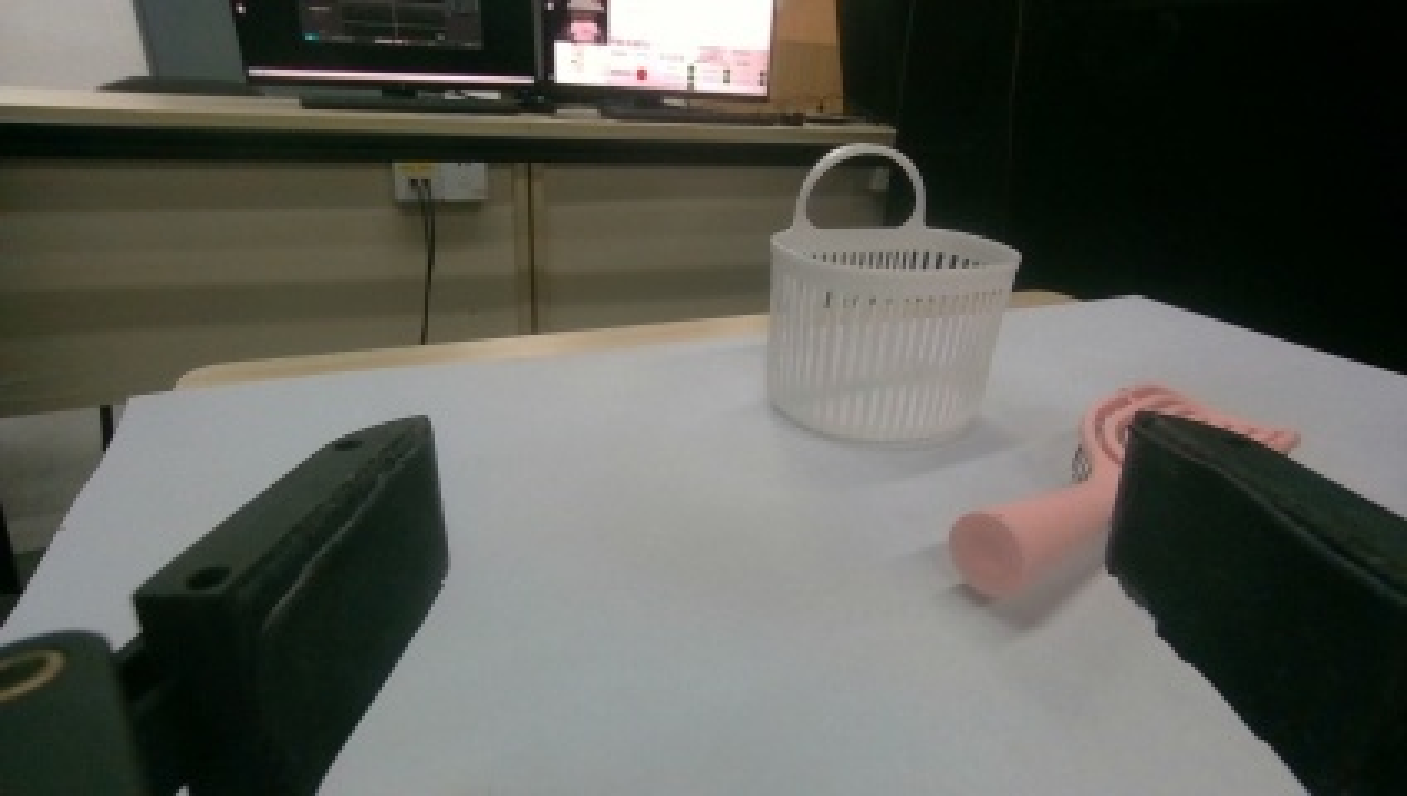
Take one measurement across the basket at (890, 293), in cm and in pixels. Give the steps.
Real span: about 12.0 cm
Edges: (770, 267), (998, 329)
Span in the image = sqrt((998 - 770)^2 + (329 - 267)^2) = 236 px
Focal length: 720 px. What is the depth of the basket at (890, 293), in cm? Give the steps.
Depth = focal length * real span / span in the image = 720 * 12.0 / 236 = 36.6 cm
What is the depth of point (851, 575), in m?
0.274
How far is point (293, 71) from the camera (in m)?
1.504
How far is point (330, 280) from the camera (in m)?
1.353
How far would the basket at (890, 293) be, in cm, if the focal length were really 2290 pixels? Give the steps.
Depth = focal length * real span / span in the image = 2290 * 12.0 / 236 = 116.4 cm
